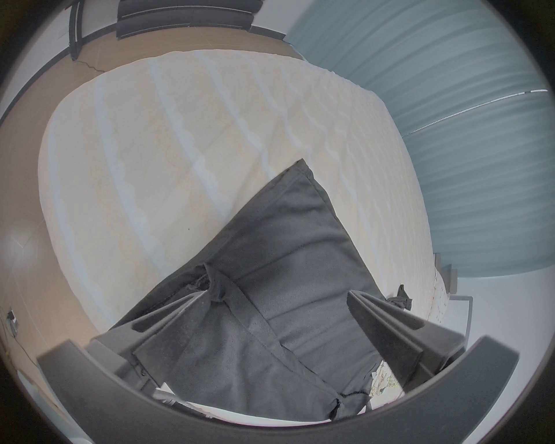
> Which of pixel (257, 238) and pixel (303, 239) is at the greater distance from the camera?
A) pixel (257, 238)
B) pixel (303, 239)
B
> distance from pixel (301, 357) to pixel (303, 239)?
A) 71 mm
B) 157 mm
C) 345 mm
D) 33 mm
B
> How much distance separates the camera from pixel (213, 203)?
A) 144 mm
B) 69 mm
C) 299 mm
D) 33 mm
A
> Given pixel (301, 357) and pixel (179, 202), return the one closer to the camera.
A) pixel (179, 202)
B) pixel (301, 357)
A
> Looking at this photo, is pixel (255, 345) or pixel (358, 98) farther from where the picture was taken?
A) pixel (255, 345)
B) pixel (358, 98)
B
